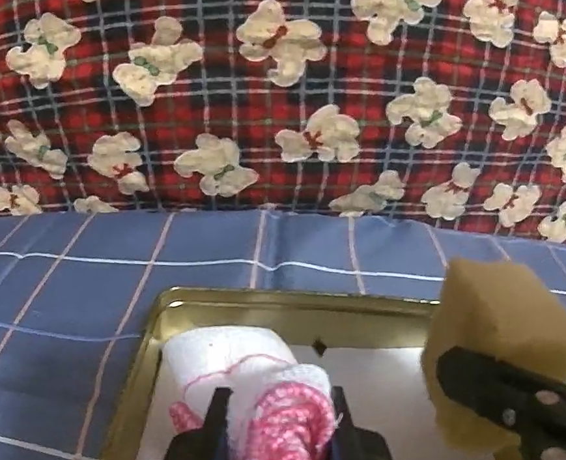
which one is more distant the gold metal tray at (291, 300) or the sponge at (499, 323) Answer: the gold metal tray
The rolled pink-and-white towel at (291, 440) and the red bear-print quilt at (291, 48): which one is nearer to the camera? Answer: the rolled pink-and-white towel
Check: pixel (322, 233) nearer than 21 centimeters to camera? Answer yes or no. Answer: no
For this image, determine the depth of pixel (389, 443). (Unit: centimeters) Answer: approx. 18.5 centimeters
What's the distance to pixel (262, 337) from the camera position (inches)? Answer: approx. 6.0 inches
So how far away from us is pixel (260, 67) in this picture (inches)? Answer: approx. 12.5 inches
